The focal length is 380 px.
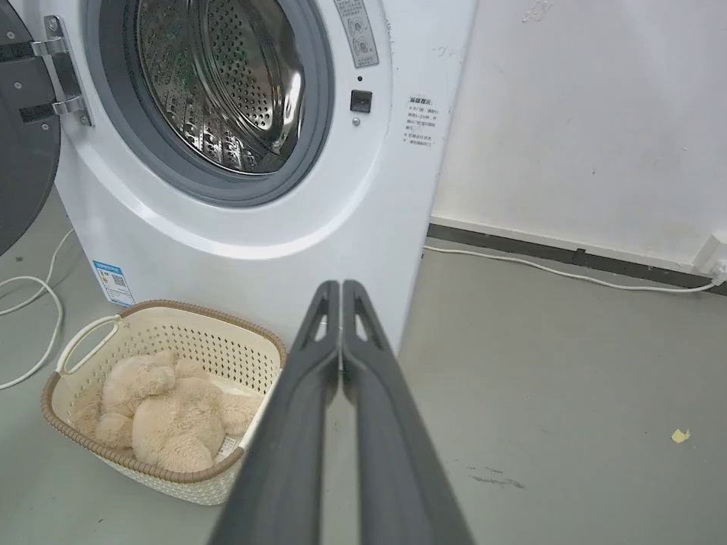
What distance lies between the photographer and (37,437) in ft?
1.80

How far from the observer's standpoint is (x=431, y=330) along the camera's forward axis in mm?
821

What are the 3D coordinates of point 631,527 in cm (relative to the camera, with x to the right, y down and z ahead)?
(38.3, 36.5, 54.9)

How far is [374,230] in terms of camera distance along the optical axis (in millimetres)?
475

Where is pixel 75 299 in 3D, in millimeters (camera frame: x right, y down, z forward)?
(-647, 61, 790)

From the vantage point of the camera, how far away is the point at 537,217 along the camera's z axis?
3.230ft

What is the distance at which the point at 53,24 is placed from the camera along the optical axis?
43.2 centimetres

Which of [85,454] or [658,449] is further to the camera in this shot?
[658,449]

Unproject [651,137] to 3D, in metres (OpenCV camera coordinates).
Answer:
(0.607, -0.286, 0.821)

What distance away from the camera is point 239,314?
2.133 feet

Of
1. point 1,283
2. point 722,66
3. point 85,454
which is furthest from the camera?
point 1,283

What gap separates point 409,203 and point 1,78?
51.7cm

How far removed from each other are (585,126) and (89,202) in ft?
3.23

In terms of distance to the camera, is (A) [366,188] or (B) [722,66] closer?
(A) [366,188]

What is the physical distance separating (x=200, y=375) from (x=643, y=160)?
3.295 feet

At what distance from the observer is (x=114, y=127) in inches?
19.94

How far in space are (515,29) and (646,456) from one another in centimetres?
81.4

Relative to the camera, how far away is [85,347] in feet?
1.70

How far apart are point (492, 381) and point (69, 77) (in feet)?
2.76

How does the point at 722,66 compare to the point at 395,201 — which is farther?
the point at 722,66

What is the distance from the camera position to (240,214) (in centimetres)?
53.9

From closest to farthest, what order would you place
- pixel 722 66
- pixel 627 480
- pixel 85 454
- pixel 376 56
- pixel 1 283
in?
pixel 376 56 < pixel 85 454 < pixel 627 480 < pixel 722 66 < pixel 1 283

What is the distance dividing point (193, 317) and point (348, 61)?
1.468ft
